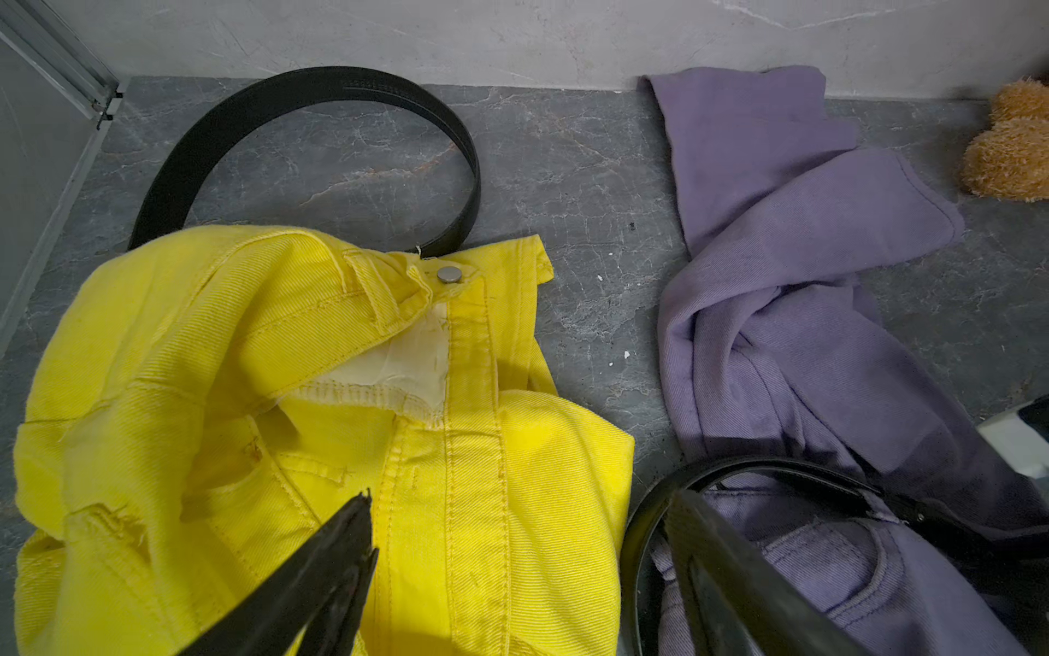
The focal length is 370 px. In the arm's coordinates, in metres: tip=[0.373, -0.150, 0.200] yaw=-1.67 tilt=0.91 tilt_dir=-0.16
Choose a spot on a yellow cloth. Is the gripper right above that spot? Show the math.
Yellow cloth: at (267, 372)
Going straight down, the gripper lands at: (508, 508)
Offset right in the image: about -0.122 m
Offset up in the image: about 0.059 m
Image right, in the arm's axes = (cos(yaw), sin(yaw)) = (cos(-1.67), sin(-1.67)) = (-0.099, -0.995)
Image up, in the arm's axes = (-sin(yaw), cos(yaw)) = (0.995, -0.099)
Move = offset right * image right + offset up * image up = -0.122 * (-0.099, -0.995) + 0.059 * (0.995, -0.099) = (0.071, 0.116) m
Goal = tip + move = (0.373, -0.150) + (0.071, 0.116) = (0.444, -0.034) m
Distance to move = sqrt(0.071^2 + 0.116^2) = 0.136 m
Lined up (within 0.02 m)? 0.136 >= 0.02, so no
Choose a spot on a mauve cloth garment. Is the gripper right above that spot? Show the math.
Mauve cloth garment: at (788, 374)
Going straight down, the gripper lands at: (508, 508)
Offset right in the image: about 0.223 m
Offset up in the image: about 0.086 m
Image right, in the arm's axes = (cos(yaw), sin(yaw)) = (cos(-1.67), sin(-1.67)) = (-0.099, -0.995)
Image up, in the arm's axes = (-sin(yaw), cos(yaw)) = (0.995, -0.099)
Move = offset right * image right + offset up * image up = 0.223 * (-0.099, -0.995) + 0.086 * (0.995, -0.099) = (0.063, -0.230) m
Goal = tip + move = (0.373, -0.150) + (0.063, -0.230) = (0.436, -0.380) m
Distance to move = sqrt(0.063^2 + (-0.230)^2) = 0.238 m
Lined up (within 0.02 m)? 0.238 >= 0.02, so no
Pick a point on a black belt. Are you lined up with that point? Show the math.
Black belt: at (304, 87)
Going straight down, the gripper lands at: (508, 508)
Offset right in the image: about -0.209 m
Offset up in the image: about 0.356 m
Image right, in the arm's axes = (cos(yaw), sin(yaw)) = (cos(-1.67), sin(-1.67)) = (-0.099, -0.995)
Image up, in the arm's axes = (-sin(yaw), cos(yaw)) = (0.995, -0.099)
Move = offset right * image right + offset up * image up = -0.209 * (-0.099, -0.995) + 0.356 * (0.995, -0.099) = (0.375, 0.173) m
Goal = tip + move = (0.373, -0.150) + (0.375, 0.173) = (0.748, 0.023) m
Distance to move = sqrt(0.375^2 + 0.173^2) = 0.413 m
Lined up (within 0.02 m)? 0.413 >= 0.02, so no
